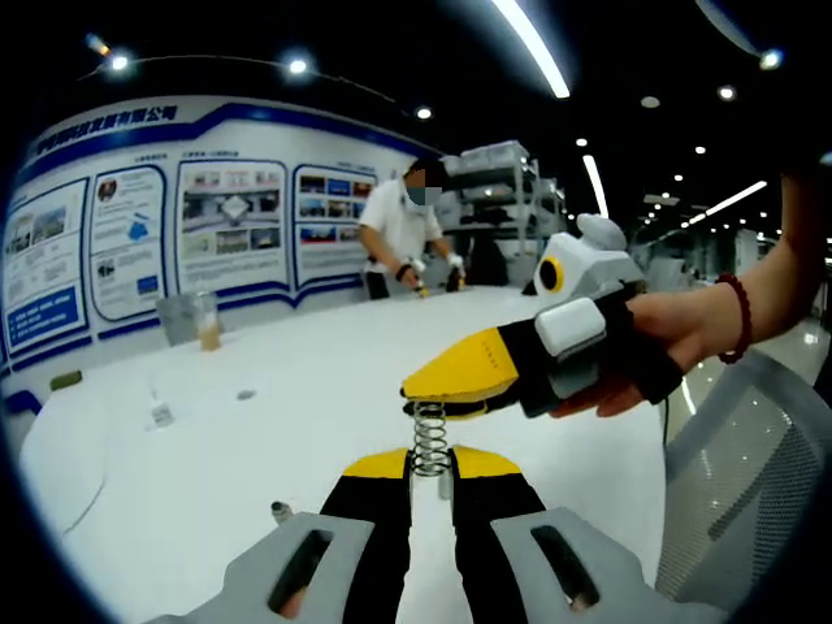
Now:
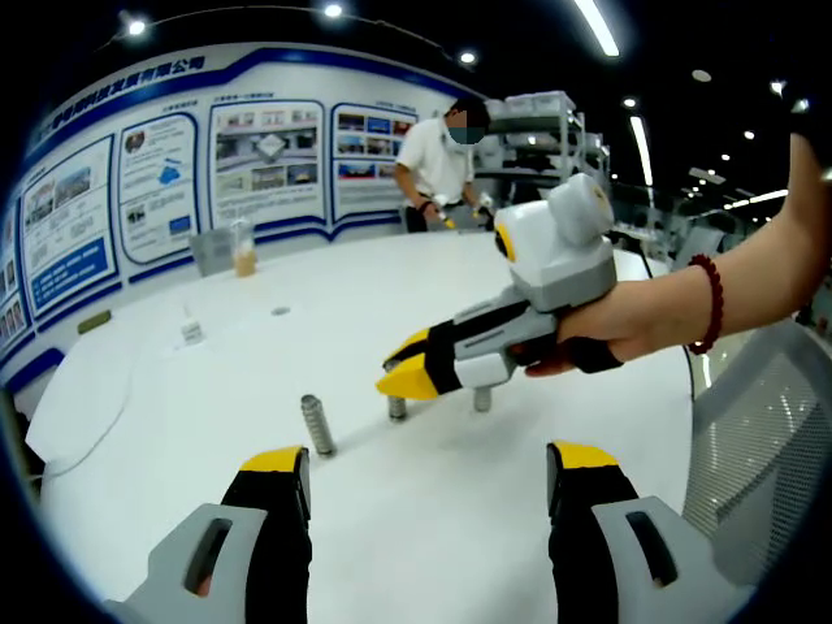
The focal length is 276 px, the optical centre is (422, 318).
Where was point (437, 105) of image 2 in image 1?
[395, 165]
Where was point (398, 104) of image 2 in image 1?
[357, 165]
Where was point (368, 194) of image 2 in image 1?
[330, 258]
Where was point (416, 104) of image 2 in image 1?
[375, 164]
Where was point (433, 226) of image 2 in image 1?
[395, 291]
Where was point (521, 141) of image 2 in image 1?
[478, 194]
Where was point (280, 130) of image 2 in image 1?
[244, 192]
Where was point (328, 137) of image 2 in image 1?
[290, 199]
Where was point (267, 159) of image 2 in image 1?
[231, 221]
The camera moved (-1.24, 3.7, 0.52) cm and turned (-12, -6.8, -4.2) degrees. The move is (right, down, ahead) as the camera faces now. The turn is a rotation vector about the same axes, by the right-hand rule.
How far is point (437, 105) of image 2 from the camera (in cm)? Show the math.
Match in image 1: (395, 165)
Lens distortion: too large to triangulate
Depth by eye ≈ 238.6 cm
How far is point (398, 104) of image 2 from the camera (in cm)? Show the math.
Match in image 1: (357, 165)
Lens distortion: too large to triangulate
Depth by eye ≈ 209.8 cm
